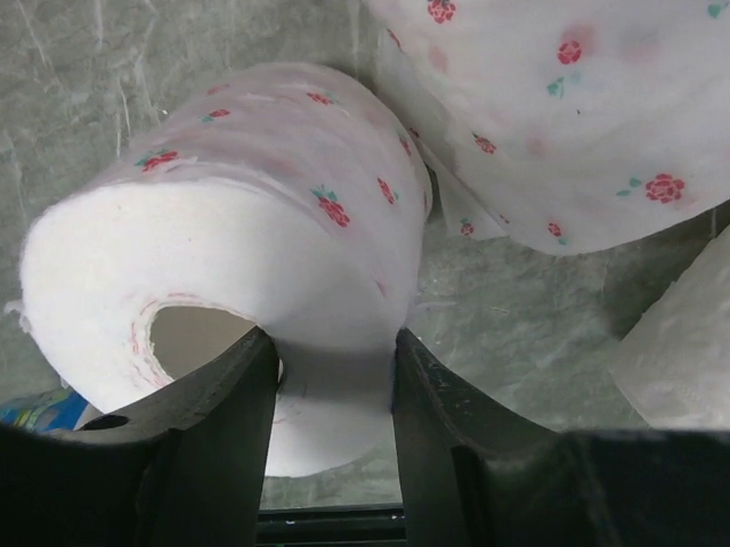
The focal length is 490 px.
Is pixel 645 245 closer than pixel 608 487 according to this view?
No

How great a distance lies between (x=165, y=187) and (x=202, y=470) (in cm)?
6.3

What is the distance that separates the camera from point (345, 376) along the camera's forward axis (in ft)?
0.444

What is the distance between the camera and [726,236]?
0.201 metres

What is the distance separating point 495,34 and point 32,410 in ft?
0.907

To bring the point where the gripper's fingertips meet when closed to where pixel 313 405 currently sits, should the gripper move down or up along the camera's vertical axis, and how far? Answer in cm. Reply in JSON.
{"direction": "down", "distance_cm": 1.9}

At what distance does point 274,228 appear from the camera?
113 millimetres

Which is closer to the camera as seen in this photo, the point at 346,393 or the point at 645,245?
the point at 346,393

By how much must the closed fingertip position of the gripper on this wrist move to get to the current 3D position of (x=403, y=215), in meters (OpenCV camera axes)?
(0.021, -0.037, 0.012)

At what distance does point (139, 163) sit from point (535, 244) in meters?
0.140

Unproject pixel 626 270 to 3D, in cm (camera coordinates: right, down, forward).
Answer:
(13.2, -0.1, 24.9)

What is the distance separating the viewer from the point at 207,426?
3.11 inches

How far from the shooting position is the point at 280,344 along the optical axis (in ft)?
0.430

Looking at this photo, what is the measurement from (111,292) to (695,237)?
0.831 feet

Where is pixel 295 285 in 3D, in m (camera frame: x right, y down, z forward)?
(-0.017, 0.003, 0.121)

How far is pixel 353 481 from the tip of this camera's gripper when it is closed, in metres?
0.210

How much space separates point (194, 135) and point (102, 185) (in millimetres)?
27

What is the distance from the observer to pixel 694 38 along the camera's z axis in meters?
0.121

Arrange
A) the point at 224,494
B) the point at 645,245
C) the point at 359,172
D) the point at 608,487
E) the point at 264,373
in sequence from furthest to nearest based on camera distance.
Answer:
the point at 645,245 > the point at 359,172 > the point at 264,373 > the point at 224,494 > the point at 608,487

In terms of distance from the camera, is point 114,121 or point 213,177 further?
point 114,121

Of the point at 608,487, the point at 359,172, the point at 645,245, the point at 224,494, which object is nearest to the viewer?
the point at 608,487

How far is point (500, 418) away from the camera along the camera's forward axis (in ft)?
0.258

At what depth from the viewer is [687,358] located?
188mm

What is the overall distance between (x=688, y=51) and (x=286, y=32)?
17.2cm

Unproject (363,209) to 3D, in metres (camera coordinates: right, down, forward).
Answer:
(-0.001, -0.018, 0.135)

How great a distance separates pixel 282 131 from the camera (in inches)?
5.28

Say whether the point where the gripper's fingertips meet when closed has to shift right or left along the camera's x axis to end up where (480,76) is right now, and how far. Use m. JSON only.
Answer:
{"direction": "right", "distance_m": 0.043}
